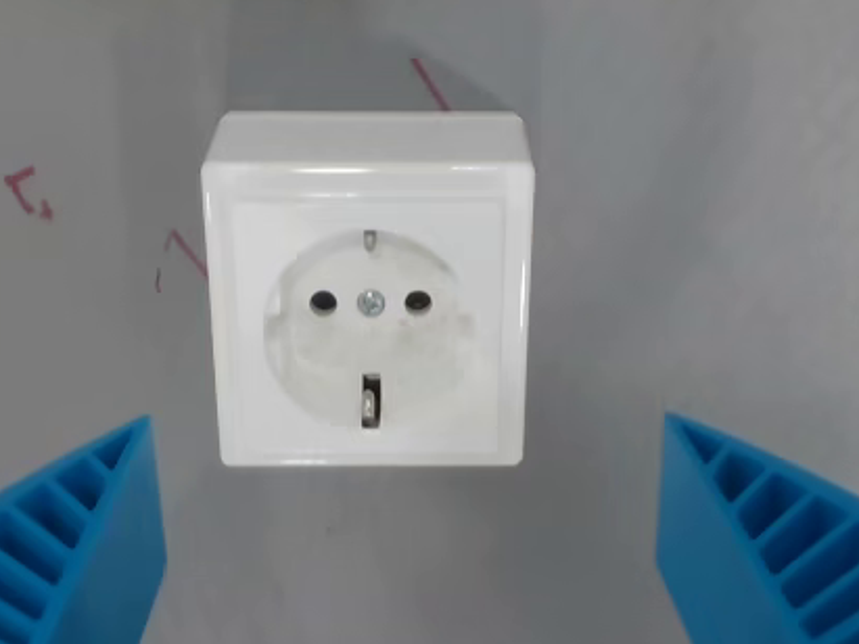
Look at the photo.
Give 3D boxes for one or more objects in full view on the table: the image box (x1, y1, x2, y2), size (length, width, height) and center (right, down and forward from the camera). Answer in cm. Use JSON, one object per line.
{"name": "white power socket", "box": [203, 113, 535, 464], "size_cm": [6.1, 5.9, 5.0], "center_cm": [-1.2, -0.9, 26.2]}

